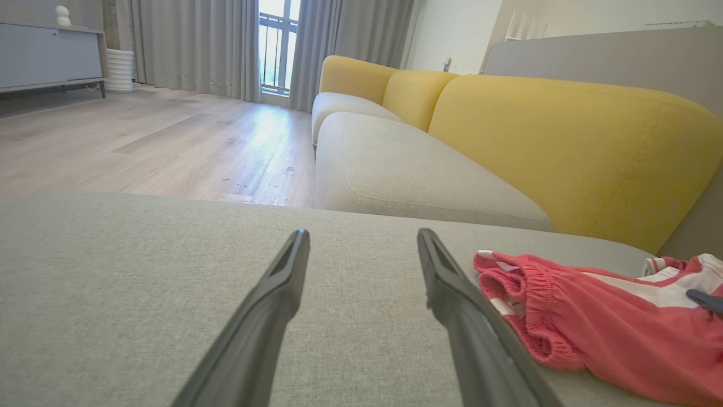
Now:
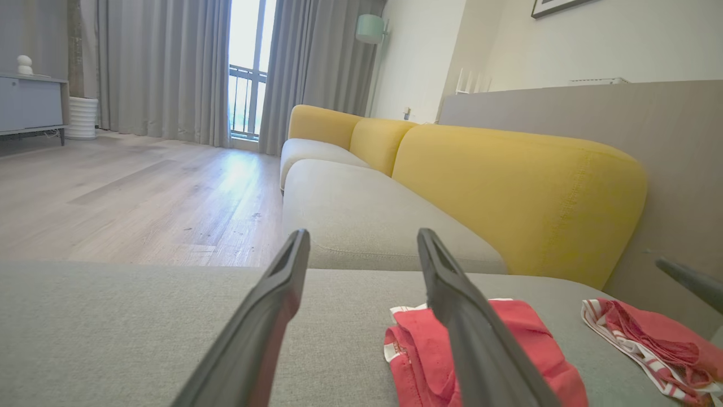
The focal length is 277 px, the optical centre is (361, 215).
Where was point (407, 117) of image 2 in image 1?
[447, 68]
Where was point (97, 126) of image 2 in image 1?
[134, 80]
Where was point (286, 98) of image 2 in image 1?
[317, 49]
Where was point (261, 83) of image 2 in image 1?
[291, 33]
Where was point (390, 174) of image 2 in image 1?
[425, 129]
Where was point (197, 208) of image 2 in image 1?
[232, 160]
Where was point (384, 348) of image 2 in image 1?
hidden
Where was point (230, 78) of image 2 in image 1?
[260, 28]
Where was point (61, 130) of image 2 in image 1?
[101, 83]
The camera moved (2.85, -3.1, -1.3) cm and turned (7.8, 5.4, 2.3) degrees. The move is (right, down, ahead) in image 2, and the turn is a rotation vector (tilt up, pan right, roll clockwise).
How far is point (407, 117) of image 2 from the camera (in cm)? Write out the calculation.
In image 1: (447, 68)
Lens distortion: small
With the camera's turn undone = (447, 68) rotated by (-7.8, -5.4, -2.3) degrees = (410, 113)
Disparity in y = 113 − 117 = -4 px, too small to triangulate
Depth by eye ≈ 231.9 cm
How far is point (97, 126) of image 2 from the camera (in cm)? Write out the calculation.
In image 1: (134, 80)
Lens distortion: too large to triangulate
Depth by eye ≈ 286.9 cm
